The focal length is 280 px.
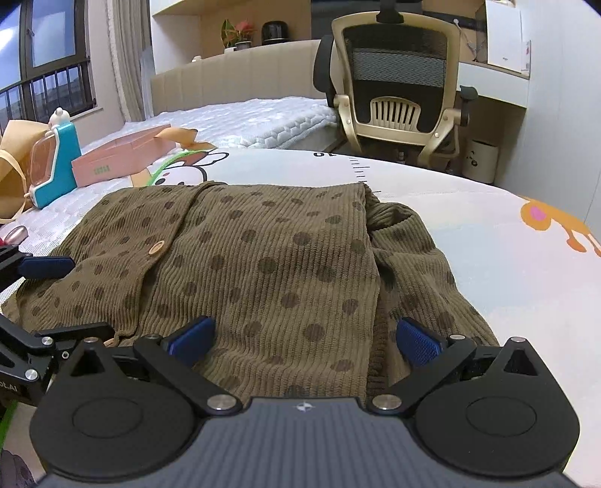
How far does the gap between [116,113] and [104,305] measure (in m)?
2.932

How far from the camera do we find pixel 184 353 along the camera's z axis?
0.095 metres

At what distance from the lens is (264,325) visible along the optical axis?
0.446 feet

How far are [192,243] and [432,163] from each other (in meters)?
0.997

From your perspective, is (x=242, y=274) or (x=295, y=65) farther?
(x=295, y=65)

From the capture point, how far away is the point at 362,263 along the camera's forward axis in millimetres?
149

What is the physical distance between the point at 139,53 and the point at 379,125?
2612 millimetres

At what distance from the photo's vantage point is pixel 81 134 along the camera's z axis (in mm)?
1780

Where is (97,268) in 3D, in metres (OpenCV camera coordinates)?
(-0.154, 0.010, 0.165)

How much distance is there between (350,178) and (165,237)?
0.686 ft

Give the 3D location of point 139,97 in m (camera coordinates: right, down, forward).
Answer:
(-1.621, -1.536, 2.048)

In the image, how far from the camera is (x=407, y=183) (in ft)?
0.971

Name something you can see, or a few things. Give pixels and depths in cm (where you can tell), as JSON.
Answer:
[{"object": "bunched sleeve", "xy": [409, 255], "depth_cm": 16.7}, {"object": "pink box", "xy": [120, 158], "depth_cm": 45.1}, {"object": "teal toy case", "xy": [56, 158]}]

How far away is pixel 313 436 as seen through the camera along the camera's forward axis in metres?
0.046

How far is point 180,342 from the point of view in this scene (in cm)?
9.4

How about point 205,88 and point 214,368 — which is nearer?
point 214,368

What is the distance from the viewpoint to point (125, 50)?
1.735 metres

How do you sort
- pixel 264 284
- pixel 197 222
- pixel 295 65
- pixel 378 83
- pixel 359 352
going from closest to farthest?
1. pixel 359 352
2. pixel 264 284
3. pixel 197 222
4. pixel 378 83
5. pixel 295 65
